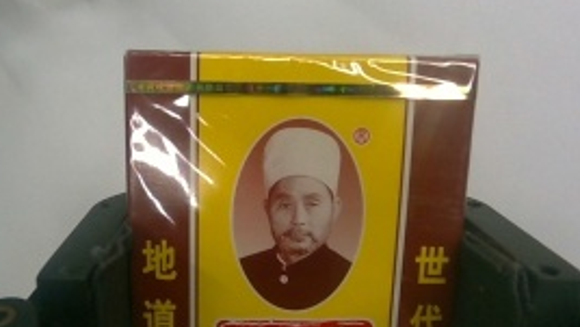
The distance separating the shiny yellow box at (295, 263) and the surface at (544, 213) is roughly 17 cm.
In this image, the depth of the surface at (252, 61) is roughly 8 cm.
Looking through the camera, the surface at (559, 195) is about 22 cm away.
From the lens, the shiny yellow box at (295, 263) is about 8 cm away.
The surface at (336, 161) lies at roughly 8 cm from the camera.
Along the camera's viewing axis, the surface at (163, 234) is 8 cm out.
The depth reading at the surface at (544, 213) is 21 cm.
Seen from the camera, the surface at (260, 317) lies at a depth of 8 cm.
